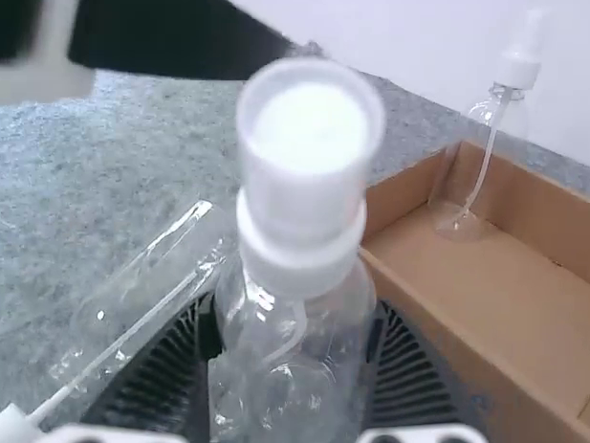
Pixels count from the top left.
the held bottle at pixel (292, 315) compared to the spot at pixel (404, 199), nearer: held bottle at pixel (292, 315)
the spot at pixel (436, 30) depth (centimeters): 44.9
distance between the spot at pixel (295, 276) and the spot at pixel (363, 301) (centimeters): 3.4
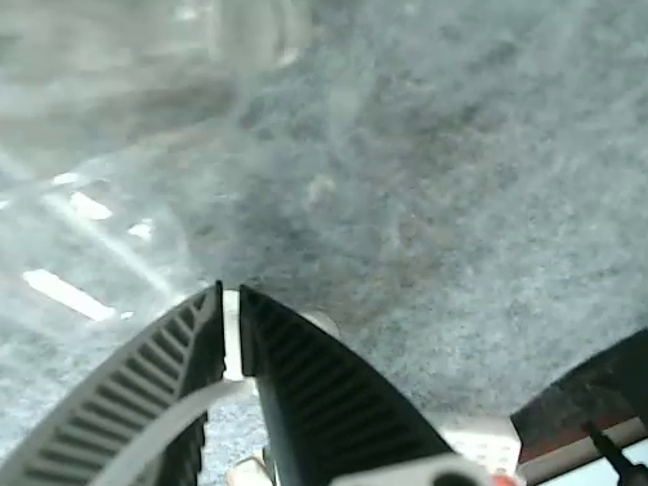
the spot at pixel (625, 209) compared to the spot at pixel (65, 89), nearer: spot at pixel (65, 89)
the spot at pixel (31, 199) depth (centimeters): 14.6
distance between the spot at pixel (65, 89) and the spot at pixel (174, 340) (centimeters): 6.3
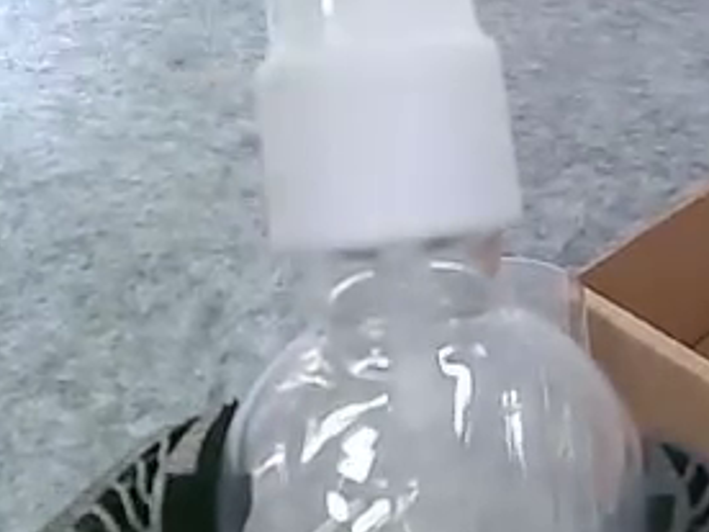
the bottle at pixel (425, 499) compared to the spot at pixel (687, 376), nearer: bottle at pixel (425, 499)
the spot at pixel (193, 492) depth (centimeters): 11.8
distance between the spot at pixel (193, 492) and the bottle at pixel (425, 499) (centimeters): 2.4
